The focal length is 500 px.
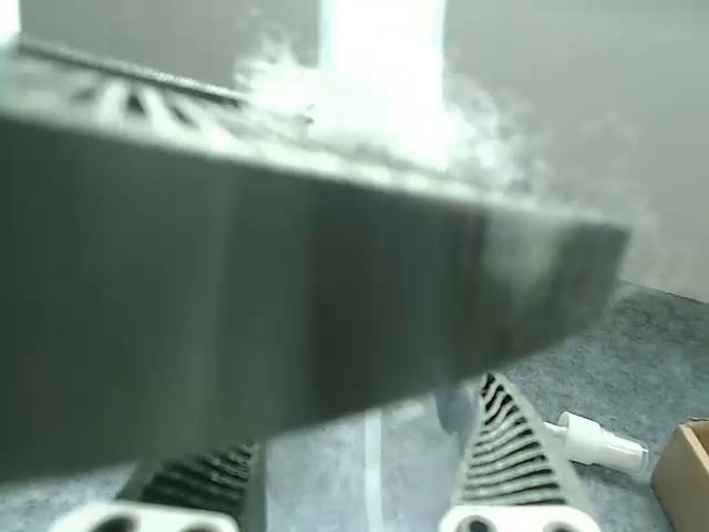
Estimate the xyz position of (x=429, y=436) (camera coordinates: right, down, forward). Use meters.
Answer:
(0.012, 0.033, 0.098)

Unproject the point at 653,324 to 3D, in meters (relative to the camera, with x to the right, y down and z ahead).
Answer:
(0.215, 0.043, 0.377)

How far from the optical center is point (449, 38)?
1.343ft

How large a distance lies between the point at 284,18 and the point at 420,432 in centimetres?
45.5

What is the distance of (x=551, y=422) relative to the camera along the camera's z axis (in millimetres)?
284

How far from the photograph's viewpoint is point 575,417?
0.260m

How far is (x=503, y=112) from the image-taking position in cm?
41.8

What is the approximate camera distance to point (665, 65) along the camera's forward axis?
35.7 centimetres

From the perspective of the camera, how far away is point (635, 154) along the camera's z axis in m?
0.391

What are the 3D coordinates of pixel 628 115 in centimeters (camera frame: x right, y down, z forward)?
(19.9, -11.5, 38.1)

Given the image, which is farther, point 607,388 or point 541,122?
point 541,122

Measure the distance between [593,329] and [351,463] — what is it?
31.5cm

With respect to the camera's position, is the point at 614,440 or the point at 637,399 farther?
the point at 637,399

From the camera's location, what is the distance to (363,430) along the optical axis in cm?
9.6

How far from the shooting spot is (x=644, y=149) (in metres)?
0.387

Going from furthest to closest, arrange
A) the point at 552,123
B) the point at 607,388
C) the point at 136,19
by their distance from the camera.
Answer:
the point at 136,19 > the point at 552,123 > the point at 607,388

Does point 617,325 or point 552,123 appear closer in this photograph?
point 617,325

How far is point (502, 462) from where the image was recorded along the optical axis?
91mm

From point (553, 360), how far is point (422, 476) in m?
0.258

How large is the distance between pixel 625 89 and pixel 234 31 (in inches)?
13.93

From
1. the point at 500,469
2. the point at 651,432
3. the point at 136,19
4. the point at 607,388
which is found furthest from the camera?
the point at 136,19

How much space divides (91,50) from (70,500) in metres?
0.525

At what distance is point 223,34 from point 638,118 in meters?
0.383
